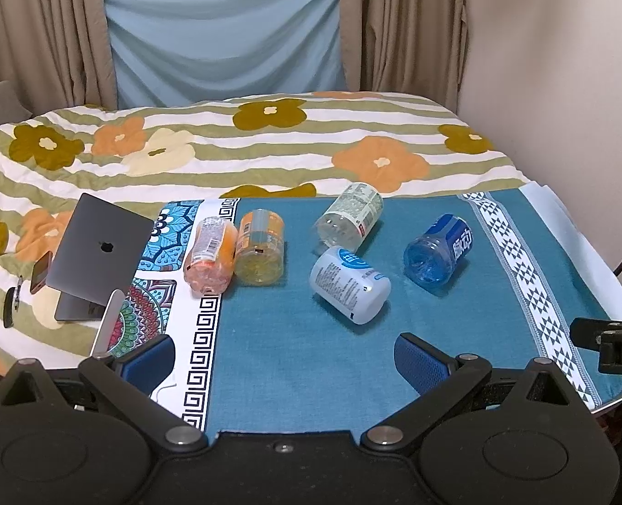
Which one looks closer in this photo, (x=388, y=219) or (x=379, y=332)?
(x=379, y=332)

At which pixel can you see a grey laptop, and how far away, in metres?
(97, 257), 0.616 metres

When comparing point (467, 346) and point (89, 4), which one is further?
point (89, 4)

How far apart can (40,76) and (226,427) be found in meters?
1.717

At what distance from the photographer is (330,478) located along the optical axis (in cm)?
5.0

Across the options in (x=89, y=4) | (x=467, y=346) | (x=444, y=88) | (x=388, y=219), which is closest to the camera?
(x=467, y=346)

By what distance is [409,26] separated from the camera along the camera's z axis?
125.5 cm

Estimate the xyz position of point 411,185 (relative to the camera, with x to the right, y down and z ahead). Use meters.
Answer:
(0.273, -0.181, 0.891)

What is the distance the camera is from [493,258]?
1.480 feet

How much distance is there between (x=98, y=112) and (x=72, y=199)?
0.643 metres

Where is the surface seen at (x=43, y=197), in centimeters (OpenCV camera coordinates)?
(-84.0, -18.1, 82.5)

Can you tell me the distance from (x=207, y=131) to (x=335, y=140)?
17.09 inches

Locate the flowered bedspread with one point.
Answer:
[246,148]

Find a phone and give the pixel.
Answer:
(40,272)

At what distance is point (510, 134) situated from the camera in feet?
3.660

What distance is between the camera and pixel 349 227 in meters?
0.421

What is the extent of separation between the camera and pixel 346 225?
42.1 cm

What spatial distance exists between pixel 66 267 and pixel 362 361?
0.574 metres

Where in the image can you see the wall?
[565,79]

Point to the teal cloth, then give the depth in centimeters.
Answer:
(291, 344), 36.3 centimeters

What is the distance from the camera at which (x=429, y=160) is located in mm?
972

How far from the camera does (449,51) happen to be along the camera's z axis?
1289 mm
